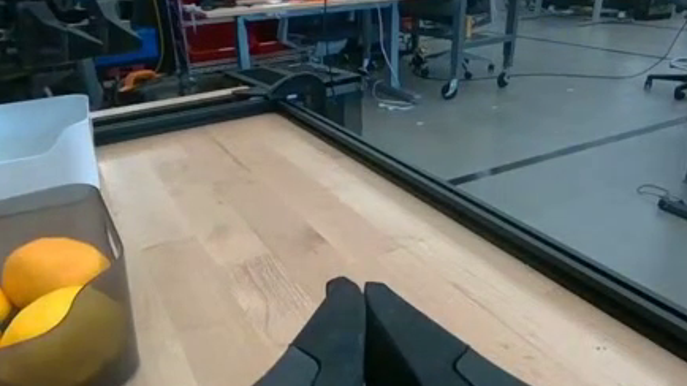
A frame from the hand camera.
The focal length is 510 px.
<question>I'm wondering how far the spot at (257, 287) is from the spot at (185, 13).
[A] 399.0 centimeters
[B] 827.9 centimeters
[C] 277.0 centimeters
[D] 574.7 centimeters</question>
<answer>A</answer>
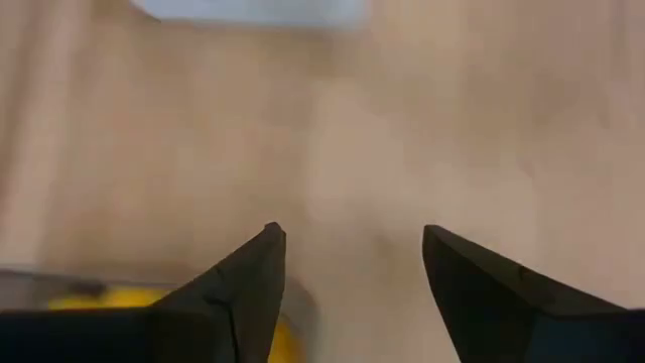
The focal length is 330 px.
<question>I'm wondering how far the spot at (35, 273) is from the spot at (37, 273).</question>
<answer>0.2 centimeters</answer>
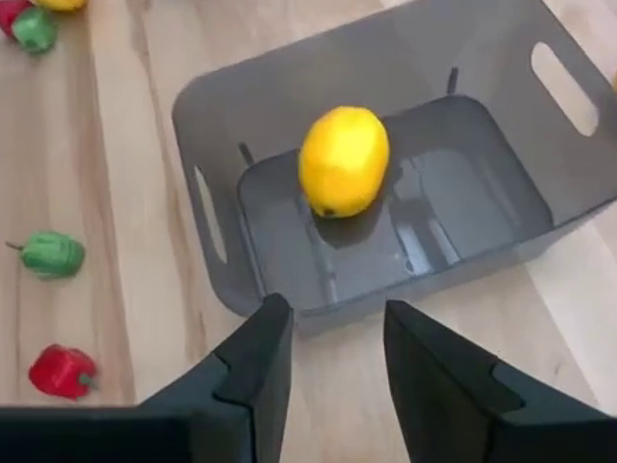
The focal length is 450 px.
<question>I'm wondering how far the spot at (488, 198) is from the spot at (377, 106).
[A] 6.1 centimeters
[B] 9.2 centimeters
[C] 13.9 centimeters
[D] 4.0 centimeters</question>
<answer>B</answer>
